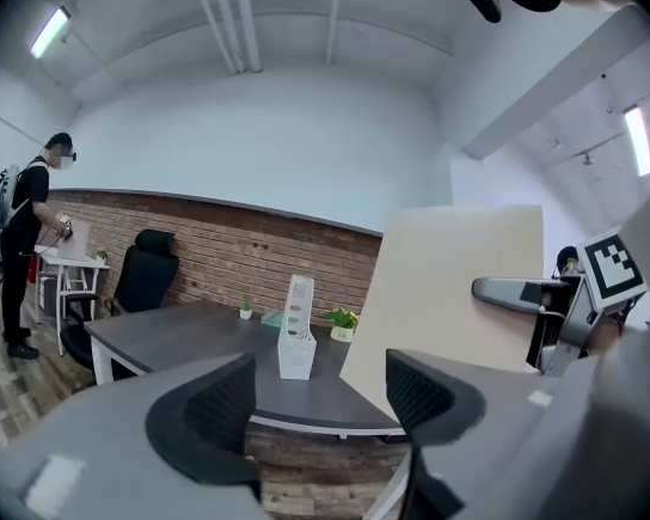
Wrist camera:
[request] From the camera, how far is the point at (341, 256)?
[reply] approximately 47 inches
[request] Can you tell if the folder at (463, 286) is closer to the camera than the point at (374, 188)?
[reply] yes
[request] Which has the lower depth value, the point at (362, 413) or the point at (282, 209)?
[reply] the point at (362, 413)
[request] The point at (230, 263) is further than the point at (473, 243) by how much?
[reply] approximately 37 inches
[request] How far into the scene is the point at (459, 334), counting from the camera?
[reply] approximately 7 inches
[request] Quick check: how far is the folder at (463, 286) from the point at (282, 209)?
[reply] approximately 41 inches
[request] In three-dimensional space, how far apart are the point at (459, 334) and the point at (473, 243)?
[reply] approximately 5 inches
